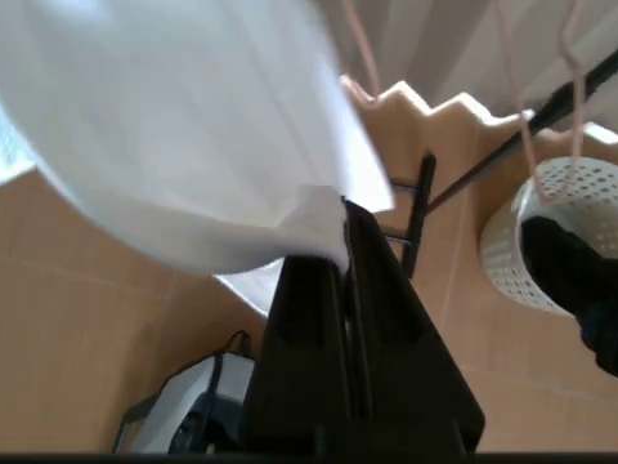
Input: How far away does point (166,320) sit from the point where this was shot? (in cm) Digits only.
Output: 128.3
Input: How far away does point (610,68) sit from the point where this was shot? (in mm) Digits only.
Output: 431
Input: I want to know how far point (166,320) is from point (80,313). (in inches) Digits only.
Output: 11.1
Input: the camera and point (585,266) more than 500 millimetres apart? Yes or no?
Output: Yes.
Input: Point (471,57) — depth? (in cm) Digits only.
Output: 105.2
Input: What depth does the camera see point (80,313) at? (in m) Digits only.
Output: 1.297
